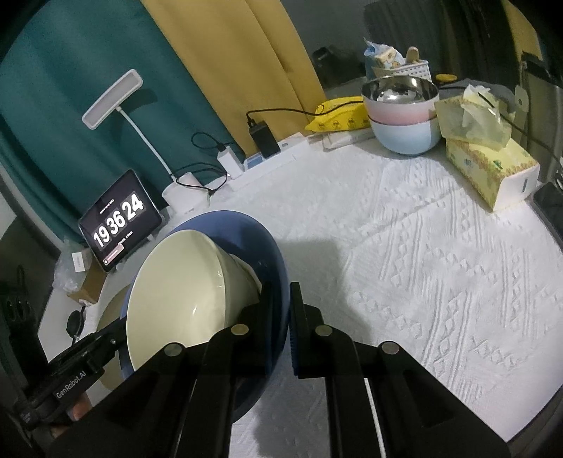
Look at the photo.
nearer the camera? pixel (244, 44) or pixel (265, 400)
pixel (265, 400)
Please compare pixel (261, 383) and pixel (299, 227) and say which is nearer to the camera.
pixel (261, 383)
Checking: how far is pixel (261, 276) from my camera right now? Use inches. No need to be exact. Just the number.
6
